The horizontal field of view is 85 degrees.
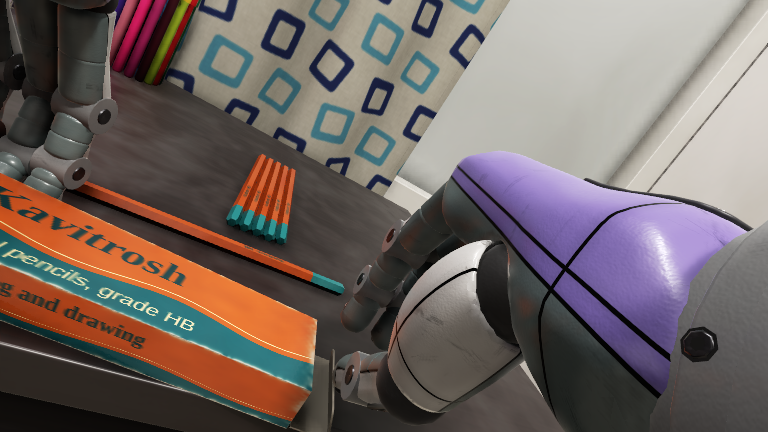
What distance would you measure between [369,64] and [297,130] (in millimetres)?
128

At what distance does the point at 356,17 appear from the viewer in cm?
52.3

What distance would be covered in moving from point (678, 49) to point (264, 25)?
722mm

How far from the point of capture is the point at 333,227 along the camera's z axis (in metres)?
0.374

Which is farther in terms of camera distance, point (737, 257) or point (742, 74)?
point (742, 74)

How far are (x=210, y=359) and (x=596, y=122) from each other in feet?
2.655

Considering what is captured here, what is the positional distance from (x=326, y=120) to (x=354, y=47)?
99 mm

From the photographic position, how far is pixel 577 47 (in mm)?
709

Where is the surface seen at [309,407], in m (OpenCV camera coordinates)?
(-0.029, 0.076, 0.166)

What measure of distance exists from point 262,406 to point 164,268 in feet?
0.210

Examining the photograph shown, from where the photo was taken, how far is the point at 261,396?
147mm

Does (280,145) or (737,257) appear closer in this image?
(737,257)

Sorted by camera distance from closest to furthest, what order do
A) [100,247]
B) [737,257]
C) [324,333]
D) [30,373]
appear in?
[737,257] → [30,373] → [100,247] → [324,333]

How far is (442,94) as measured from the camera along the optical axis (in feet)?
2.018

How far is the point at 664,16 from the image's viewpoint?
72.2 centimetres

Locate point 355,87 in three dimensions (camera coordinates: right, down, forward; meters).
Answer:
(-0.038, -0.170, 0.555)

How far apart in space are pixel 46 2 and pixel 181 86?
382 millimetres

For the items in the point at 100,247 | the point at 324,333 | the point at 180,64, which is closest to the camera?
the point at 100,247

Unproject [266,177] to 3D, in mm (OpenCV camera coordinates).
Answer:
(-103, -34, 366)

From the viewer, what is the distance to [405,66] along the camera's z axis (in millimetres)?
592

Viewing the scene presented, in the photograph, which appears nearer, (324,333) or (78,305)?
(78,305)

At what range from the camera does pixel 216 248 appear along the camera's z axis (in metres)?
0.232

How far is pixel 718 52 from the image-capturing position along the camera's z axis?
0.753 metres
